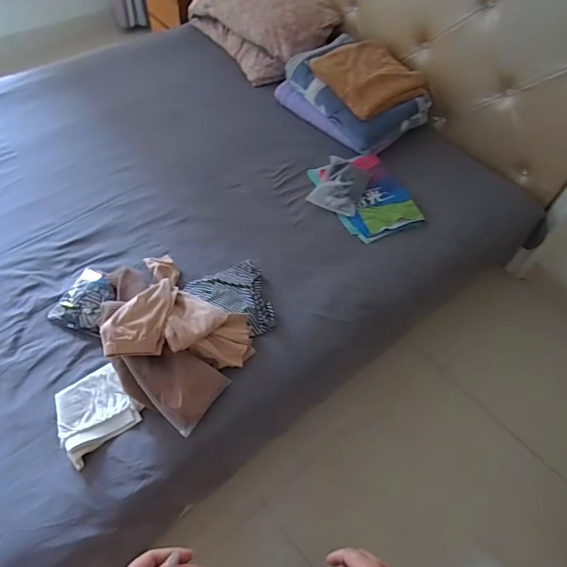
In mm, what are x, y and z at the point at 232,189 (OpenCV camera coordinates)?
(-176, -324, 1520)

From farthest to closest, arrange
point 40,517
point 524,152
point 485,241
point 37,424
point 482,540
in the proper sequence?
point 485,241, point 524,152, point 482,540, point 37,424, point 40,517

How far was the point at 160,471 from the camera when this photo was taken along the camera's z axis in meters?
0.98

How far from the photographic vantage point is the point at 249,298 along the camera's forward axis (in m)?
1.23

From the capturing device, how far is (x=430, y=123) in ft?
5.87

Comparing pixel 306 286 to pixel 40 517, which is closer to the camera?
pixel 40 517

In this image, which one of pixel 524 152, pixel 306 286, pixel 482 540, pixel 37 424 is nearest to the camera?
pixel 37 424

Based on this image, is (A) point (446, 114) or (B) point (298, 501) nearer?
(B) point (298, 501)

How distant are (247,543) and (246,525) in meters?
0.05

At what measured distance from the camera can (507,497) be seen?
4.720 feet

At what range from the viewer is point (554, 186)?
5.164ft

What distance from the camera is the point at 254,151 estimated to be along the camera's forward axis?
5.320 ft

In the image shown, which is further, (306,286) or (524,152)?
(524,152)

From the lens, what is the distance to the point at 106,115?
1649mm

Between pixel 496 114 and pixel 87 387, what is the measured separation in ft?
5.33

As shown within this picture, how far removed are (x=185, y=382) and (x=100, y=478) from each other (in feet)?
0.90

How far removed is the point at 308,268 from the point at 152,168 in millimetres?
675

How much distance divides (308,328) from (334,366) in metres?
0.16

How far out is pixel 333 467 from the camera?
1.79 metres

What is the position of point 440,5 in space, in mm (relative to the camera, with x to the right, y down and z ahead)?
(551, -980, 1568)

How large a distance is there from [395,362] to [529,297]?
0.56 metres

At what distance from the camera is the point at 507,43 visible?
146.3 cm

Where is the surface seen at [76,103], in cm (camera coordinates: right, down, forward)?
(-78.1, -67.8, 165.9)
